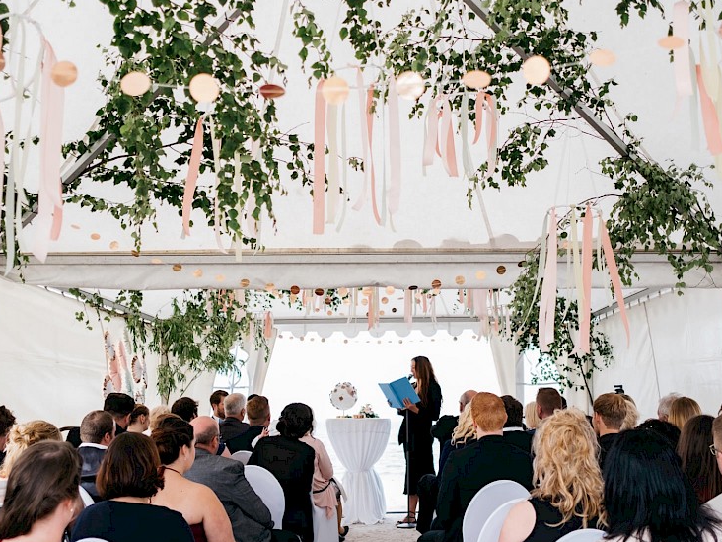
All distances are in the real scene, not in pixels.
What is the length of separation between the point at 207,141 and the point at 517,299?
267 centimetres

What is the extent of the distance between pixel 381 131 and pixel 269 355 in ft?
27.7

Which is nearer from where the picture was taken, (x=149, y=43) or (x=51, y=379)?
(x=149, y=43)

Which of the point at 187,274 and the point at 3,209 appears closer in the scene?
the point at 3,209

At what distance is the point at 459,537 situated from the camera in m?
3.39

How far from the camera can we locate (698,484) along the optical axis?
2.79 meters

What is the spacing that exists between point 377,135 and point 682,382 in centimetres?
525

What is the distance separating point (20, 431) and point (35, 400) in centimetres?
504

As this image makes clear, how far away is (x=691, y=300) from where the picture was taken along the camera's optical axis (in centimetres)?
820

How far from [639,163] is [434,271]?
79.9 inches

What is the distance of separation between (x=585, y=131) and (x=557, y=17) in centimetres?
129

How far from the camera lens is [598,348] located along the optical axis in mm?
10884

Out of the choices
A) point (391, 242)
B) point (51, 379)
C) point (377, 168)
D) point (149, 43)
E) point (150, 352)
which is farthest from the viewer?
point (150, 352)

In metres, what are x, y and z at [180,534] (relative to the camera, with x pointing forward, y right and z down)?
(2.27, -0.49, 0.71)

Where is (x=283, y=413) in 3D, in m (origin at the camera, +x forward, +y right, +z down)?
(4.61, -0.43, 0.79)

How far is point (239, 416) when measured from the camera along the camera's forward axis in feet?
19.3

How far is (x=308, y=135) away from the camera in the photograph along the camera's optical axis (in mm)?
5119

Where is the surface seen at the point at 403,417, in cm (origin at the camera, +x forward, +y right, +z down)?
(689, 36, 122)

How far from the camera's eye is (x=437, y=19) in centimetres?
324

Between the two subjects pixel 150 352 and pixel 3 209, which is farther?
pixel 150 352

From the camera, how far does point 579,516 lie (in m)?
2.24

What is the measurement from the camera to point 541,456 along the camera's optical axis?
2350mm

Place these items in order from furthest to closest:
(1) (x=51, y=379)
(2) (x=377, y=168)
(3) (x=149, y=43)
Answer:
(1) (x=51, y=379), (2) (x=377, y=168), (3) (x=149, y=43)
